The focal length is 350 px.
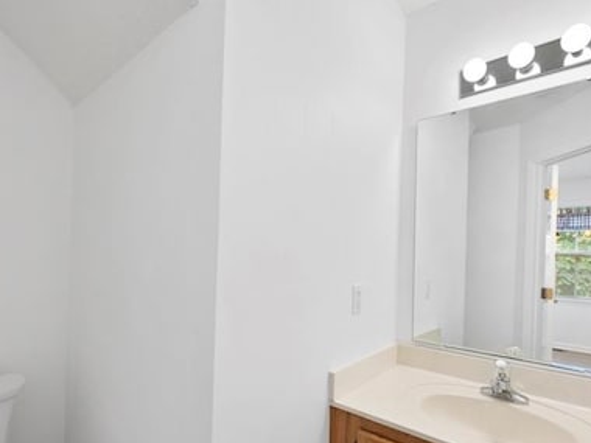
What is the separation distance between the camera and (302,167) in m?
1.16

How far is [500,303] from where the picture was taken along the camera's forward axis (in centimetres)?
146

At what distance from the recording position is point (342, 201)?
1.33 m

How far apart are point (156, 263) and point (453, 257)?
4.15ft

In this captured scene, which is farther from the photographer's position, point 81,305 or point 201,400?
point 81,305

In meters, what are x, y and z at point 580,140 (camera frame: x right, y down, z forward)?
(1.09, -0.30, 1.36)

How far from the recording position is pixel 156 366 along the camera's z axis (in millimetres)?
1078

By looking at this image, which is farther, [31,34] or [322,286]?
[31,34]

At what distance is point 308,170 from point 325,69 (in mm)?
381

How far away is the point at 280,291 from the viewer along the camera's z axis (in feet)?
3.45

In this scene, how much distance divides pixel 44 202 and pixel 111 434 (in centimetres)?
107

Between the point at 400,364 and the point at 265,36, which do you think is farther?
the point at 400,364

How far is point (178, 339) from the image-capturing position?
100 centimetres

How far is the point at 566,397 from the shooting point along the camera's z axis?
1.20m

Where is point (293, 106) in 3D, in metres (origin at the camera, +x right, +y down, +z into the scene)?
(-0.01, -0.35, 1.14)

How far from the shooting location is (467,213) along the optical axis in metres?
1.59

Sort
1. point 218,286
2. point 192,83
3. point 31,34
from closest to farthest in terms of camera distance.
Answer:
point 218,286
point 192,83
point 31,34

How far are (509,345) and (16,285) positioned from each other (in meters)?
2.14

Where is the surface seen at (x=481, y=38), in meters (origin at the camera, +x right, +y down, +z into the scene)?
(0.81, -0.78, 1.61)

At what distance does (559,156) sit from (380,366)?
113 cm

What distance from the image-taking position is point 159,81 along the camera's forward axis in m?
1.20

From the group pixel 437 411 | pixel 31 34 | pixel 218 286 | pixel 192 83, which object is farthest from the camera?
pixel 31 34

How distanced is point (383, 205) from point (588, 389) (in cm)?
100
